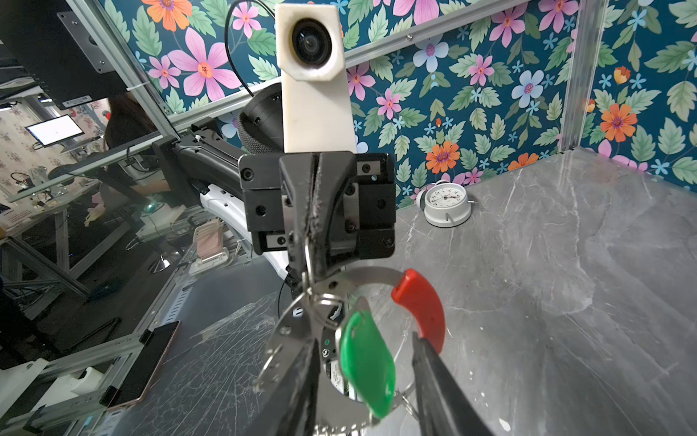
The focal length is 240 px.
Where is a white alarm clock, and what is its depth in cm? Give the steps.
Location: (446, 208)
Opposite edges: (435, 184), (455, 225)
Span in pixels = sqrt((455 - 435)^2 + (225 - 184)^2) = 46 px
Actual span ≈ 12.1 cm
Depth = focal length * actual span / span in pixels = 240 * 12.1 / 46 = 63.1 cm
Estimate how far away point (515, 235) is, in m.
0.524
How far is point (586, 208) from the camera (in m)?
0.525
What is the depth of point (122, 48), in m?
0.496
